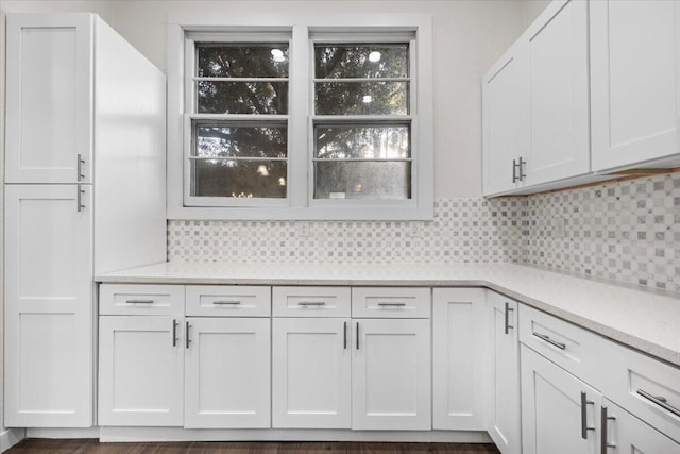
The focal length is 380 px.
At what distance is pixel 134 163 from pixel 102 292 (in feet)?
2.55

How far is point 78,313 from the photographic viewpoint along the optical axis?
6.10ft

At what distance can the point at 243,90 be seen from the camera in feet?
8.95

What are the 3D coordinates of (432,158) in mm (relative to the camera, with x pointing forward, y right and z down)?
(2609, 640, -468)

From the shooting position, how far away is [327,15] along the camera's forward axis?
8.54ft

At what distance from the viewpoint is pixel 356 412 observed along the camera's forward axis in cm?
190

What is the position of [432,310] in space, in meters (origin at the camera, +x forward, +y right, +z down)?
(1.89, 0.46, 0.42)

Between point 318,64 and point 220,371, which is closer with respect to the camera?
point 220,371

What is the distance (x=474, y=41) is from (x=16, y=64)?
8.77 ft

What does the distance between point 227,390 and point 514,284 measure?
1.48 metres

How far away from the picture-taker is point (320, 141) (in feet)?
8.86

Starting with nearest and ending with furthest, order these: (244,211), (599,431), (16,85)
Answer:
(599,431) < (16,85) < (244,211)

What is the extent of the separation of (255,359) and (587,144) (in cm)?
175

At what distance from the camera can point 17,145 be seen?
185cm

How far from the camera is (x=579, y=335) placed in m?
1.17

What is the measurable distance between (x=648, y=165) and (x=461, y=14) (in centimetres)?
190

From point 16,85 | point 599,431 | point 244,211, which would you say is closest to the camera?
point 599,431

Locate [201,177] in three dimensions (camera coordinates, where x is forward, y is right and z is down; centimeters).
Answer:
(270, -99, -36)

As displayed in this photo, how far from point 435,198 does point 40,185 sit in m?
2.26

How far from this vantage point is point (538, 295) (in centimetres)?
147

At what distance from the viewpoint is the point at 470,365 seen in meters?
1.89

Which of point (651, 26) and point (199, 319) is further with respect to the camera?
point (199, 319)

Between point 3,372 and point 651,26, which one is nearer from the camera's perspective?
point 651,26
